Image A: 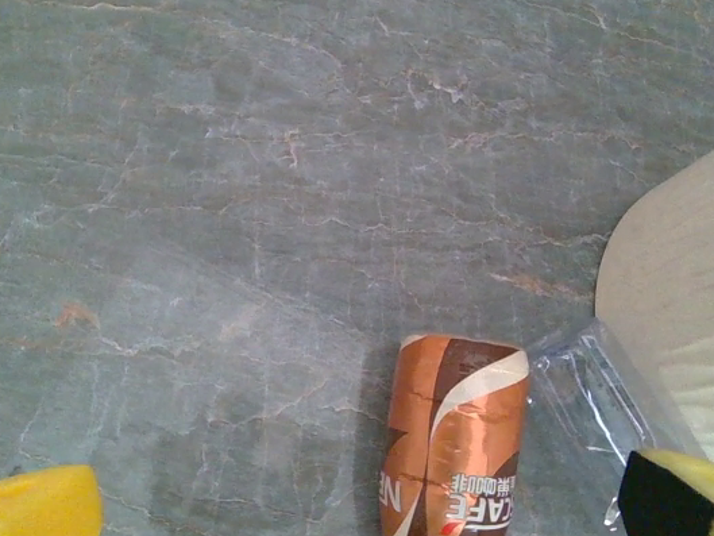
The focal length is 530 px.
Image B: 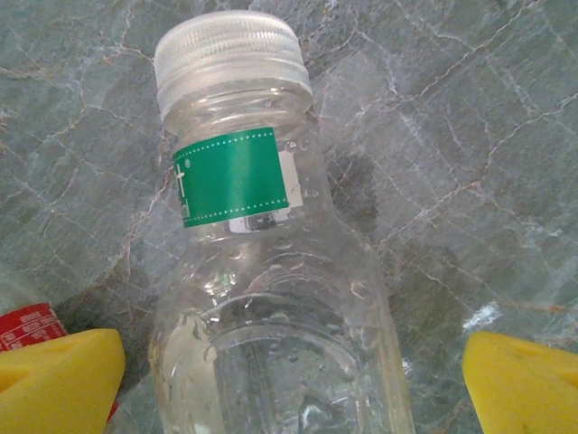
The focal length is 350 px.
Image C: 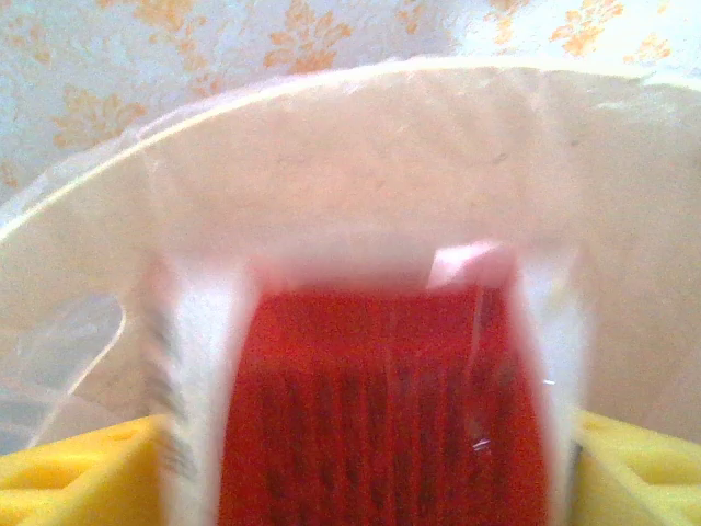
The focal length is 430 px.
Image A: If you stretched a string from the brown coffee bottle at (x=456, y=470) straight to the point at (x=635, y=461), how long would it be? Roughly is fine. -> 13 cm
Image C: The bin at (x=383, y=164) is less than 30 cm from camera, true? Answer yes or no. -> yes
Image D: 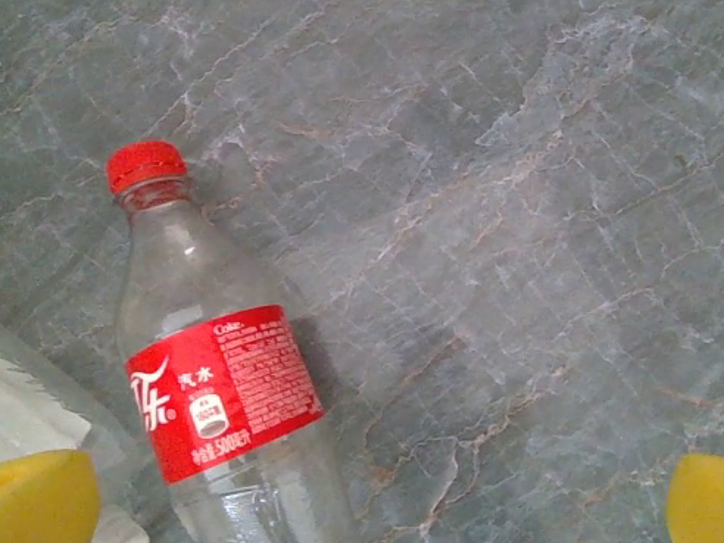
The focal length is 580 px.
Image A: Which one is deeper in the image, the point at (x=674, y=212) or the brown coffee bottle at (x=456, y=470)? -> the point at (x=674, y=212)
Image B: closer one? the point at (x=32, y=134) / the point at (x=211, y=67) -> the point at (x=211, y=67)
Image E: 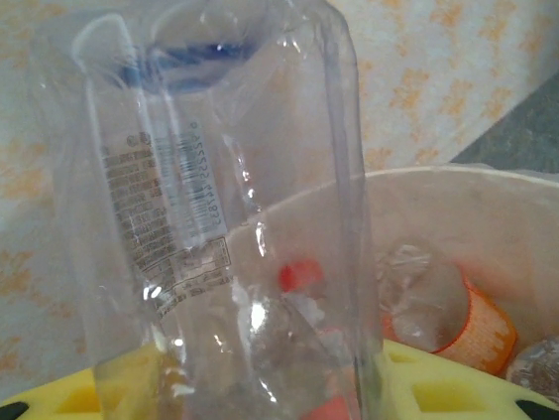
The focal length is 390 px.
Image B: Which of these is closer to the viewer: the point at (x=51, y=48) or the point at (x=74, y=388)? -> the point at (x=74, y=388)
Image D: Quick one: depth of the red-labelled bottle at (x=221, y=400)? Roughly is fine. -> 19 cm
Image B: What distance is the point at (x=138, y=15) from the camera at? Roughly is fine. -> 13 cm
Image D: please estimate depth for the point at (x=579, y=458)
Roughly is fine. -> 23 cm
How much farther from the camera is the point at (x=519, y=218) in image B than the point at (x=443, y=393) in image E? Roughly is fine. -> 5 cm
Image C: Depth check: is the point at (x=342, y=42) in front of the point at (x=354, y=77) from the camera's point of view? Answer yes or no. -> no
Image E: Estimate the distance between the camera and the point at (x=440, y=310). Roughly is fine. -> 26 cm
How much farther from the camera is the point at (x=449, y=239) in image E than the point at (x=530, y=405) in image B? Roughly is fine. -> 14 cm
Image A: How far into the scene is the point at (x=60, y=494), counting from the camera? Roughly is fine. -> 8 cm
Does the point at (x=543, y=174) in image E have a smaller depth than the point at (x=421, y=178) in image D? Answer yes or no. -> no
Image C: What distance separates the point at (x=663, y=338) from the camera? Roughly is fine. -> 14 cm
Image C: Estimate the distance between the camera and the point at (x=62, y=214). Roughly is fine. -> 12 cm
